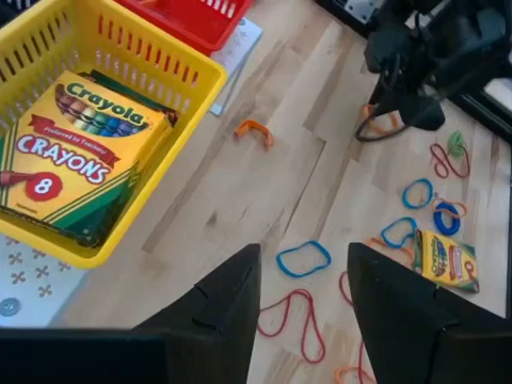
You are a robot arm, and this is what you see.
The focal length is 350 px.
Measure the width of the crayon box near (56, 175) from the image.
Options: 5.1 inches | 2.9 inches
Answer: 2.9 inches
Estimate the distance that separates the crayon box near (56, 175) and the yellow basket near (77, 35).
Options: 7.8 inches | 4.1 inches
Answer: 4.1 inches
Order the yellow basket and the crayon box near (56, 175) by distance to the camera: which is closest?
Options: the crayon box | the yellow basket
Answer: the crayon box
